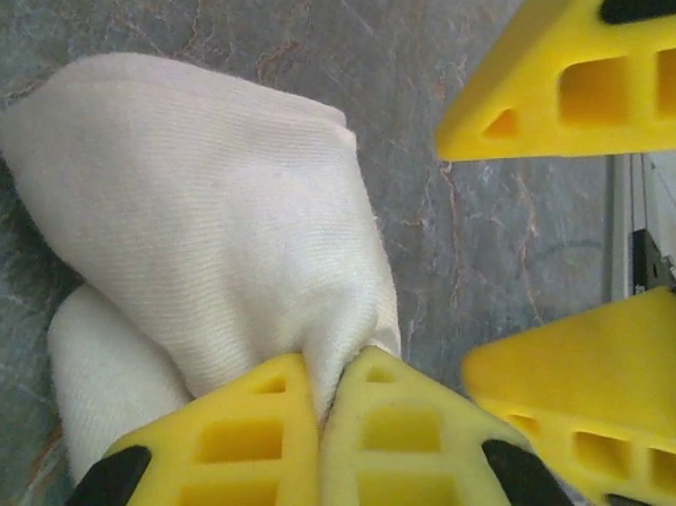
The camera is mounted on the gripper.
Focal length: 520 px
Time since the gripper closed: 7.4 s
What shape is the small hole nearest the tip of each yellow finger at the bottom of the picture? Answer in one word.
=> Triangle
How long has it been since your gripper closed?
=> It has been 7.4 seconds since my gripper closed.
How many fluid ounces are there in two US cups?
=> There are 16 US fluid ounces in two US cups.
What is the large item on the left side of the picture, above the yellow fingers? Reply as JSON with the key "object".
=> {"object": "white ribbed fabric item, likely a sock"}
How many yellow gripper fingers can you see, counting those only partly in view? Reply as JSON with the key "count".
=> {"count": 4}
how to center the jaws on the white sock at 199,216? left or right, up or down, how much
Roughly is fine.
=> Left: 0.02 metres / up: 0.03 metres
